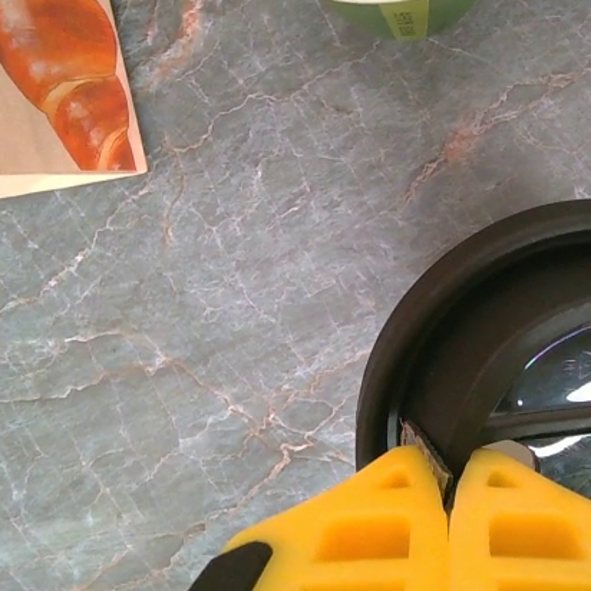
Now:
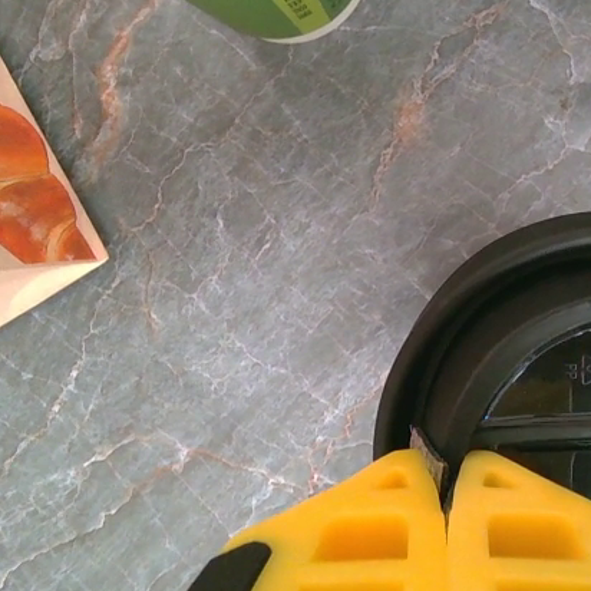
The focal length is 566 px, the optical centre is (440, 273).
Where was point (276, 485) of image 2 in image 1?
[234, 412]
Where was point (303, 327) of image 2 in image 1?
[303, 290]
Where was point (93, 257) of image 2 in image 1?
[134, 168]
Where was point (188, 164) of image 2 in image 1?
[246, 109]
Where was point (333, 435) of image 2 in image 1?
[298, 387]
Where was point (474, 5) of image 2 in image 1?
[554, 65]
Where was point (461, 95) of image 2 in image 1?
[513, 140]
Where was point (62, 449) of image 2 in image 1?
[47, 320]
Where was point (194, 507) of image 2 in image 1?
[155, 407]
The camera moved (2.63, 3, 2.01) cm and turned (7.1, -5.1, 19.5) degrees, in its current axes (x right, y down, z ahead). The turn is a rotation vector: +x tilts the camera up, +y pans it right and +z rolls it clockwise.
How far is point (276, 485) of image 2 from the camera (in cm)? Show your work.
Same point in image 1: (234, 412)
Lens distortion: small
Corrected for the turn = (234, 412) rotated by (-7.1, 5.1, -19.5) degrees = (351, 538)
Disparity in x = 351 - 276 = 75 px
Pixels from centre = 351 - 440 = -89 px
Depth = (focal length · move right - pixels from centre · move ahead) / disparity = (566 · 2.63 - (-89) · 2.01) / 75 = (1488.58 - (-178.89)) / 75 = 1667.47 / 75 = 22.2 cm
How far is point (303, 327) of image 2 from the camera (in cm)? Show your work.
Same point in image 1: (303, 290)
Lens distortion: small
Corrected for the turn = (303, 290) rotated by (-7.1, 5.1, -19.5) degrees = (378, 395)
Disparity in x = 378 - 303 = 75 px
Pixels from centre = 378 - 440 = -62 px
Depth = (focal length · move right - pixels from centre · move ahead) / disparity = (566 · 2.63 - (-62) · 2.01) / 75 = (1488.58 - (-124.62)) / 75 = 1613.2 / 75 = 21.5 cm
